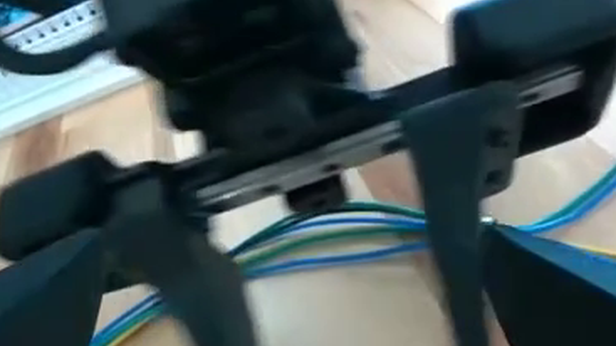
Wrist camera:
Question: From the camera's viewpoint, is the surface at x=415, y=136 closer in than the surface at x=277, y=177? (yes/no)
Answer: yes

Question: From the camera's viewpoint, is the surface at x=460, y=84 closer in than the surface at x=249, y=212? (yes/no)
Answer: yes

Question: From the camera's viewpoint, is the surface at x=128, y=110 closer in than the surface at x=376, y=319? (yes/no)
Answer: no

